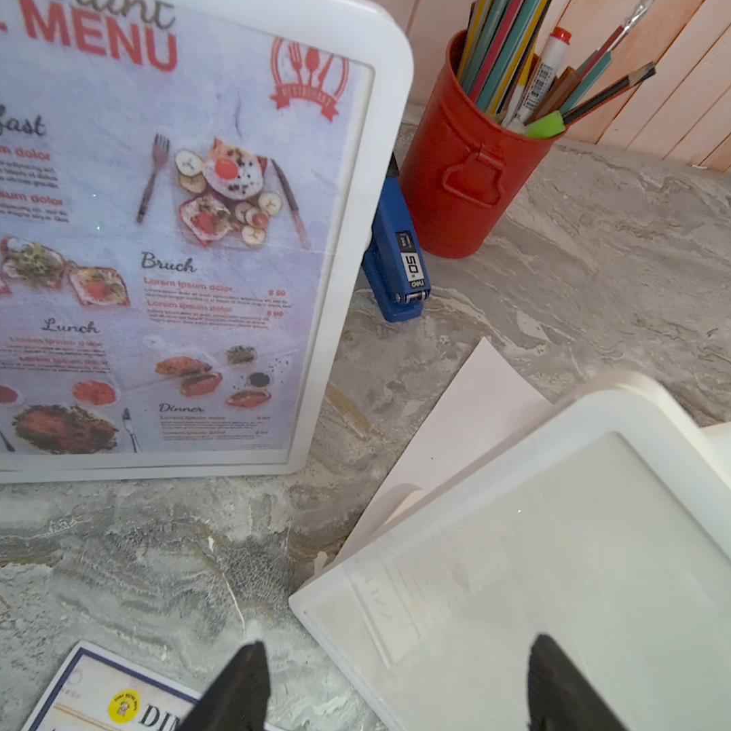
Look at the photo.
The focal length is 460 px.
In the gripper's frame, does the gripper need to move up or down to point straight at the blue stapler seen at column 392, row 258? up
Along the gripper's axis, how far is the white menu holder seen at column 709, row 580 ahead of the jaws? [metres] ~0.015 m
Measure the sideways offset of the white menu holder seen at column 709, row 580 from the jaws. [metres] 0.073 m to the right
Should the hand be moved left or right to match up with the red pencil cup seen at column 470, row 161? right
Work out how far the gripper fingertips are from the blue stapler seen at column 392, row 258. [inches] ~10.3 in
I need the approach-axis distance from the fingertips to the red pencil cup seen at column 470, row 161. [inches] ~10.5 in
